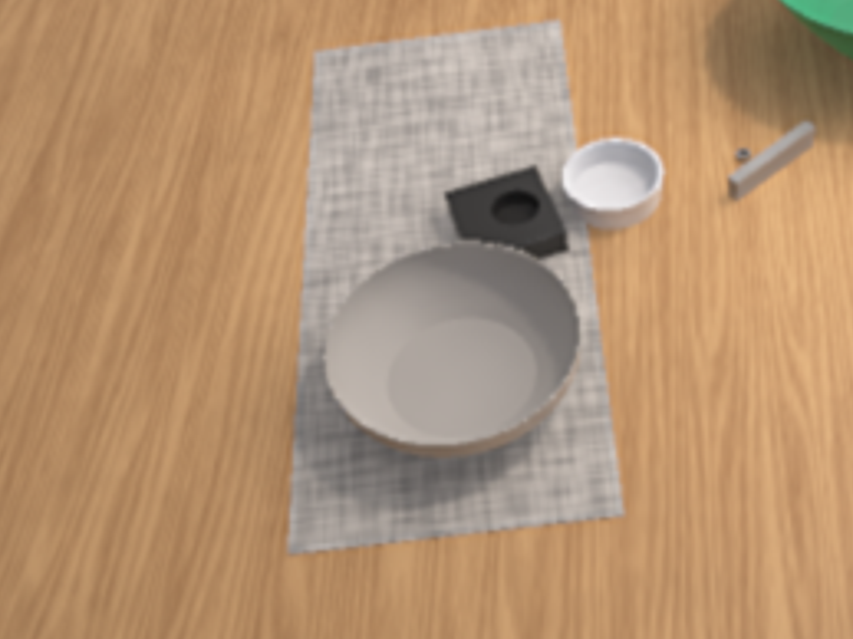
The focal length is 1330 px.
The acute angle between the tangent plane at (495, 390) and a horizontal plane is 0 deg.
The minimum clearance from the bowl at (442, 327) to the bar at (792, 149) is 6 in.
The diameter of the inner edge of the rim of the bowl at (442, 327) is 6 in.
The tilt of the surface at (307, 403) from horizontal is 3 deg.
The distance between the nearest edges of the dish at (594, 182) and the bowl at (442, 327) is 3 in.
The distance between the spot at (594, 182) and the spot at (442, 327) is 6 in.
